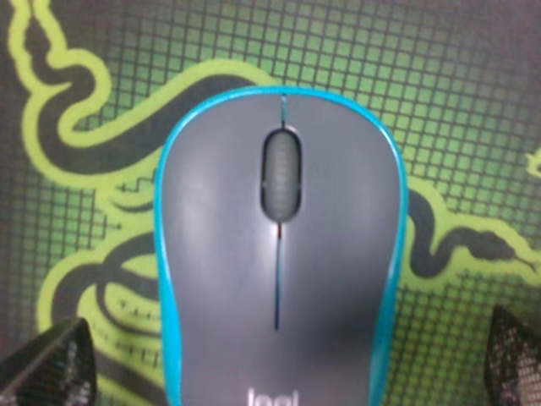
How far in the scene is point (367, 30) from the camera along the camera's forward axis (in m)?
0.12

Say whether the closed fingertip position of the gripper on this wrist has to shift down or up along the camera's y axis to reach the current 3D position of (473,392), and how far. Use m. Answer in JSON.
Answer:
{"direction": "down", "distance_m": 0.022}

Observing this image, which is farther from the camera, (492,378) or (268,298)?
(492,378)

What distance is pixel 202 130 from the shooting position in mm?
109

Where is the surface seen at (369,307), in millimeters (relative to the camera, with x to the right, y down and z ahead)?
(20, 21, 106)

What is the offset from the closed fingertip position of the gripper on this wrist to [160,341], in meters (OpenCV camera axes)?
(-0.033, 0.008, 0.021)

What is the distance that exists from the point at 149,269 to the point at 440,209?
0.08 m

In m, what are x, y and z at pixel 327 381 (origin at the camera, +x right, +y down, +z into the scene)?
(0.011, 0.036, 0.106)

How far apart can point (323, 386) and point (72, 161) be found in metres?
0.08

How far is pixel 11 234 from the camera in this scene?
5.27 inches

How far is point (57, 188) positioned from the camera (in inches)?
5.14

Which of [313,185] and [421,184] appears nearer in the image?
[313,185]

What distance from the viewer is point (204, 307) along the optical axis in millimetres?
106

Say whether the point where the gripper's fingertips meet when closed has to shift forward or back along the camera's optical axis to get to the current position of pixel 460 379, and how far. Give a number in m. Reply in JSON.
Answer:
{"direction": "forward", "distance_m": 0.022}

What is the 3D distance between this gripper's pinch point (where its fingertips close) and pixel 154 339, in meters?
0.04

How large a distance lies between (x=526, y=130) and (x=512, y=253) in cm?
3.1

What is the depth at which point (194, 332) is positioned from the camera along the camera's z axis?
0.11 metres

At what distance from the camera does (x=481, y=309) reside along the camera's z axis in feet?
0.45

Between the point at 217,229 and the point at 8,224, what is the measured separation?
0.06m

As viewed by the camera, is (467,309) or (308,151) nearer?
(308,151)

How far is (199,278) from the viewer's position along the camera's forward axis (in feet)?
0.34

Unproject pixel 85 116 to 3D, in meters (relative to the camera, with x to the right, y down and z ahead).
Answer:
(-0.045, -0.021, 0.126)

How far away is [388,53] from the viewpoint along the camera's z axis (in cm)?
12.2

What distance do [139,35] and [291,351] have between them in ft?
0.26

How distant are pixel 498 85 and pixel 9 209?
124 mm
